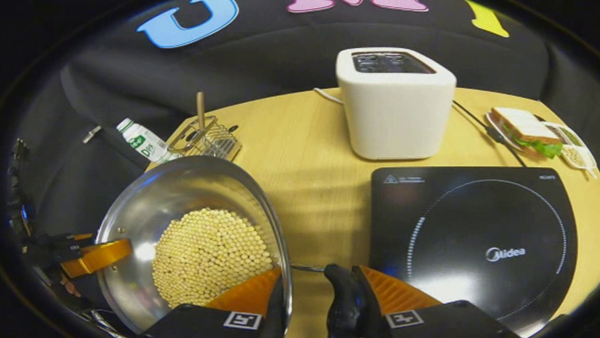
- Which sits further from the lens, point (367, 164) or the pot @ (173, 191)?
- Of the pot @ (173, 191) and point (367, 164), the one farther from the camera is point (367, 164).
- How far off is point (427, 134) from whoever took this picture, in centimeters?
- Point (427, 134) sits 19.9 cm from the camera.
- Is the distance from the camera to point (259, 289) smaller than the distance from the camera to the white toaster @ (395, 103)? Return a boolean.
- True
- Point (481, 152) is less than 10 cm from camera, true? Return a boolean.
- False
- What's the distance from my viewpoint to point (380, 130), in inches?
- From the lens, point (380, 130) is about 8.8 in away.
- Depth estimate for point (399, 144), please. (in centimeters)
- The distance between the lens and point (399, 144) is 23.3 cm.
